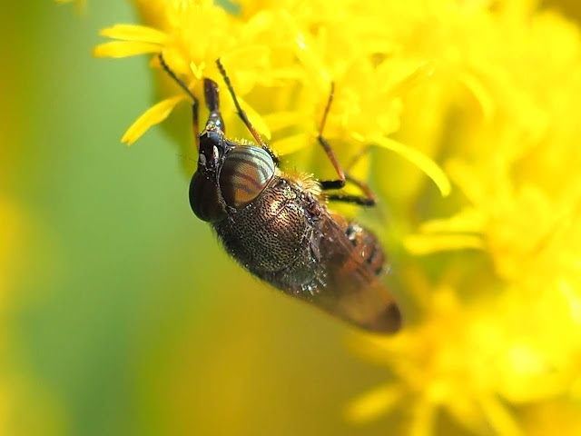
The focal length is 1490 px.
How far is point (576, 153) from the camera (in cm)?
4.8
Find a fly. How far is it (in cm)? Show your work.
Location: (287, 220)
Opposite edges: (159, 56), (393, 331)
Apparent size = √((393 − 159)² + (331 − 56)²) = 361 px
Actual size ≈ 1.0 cm
Depth = focal length × actual size / apparent size = 1490 × 1.0 / 361 = 4.1 cm
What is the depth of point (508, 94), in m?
0.047
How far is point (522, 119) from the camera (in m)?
0.046
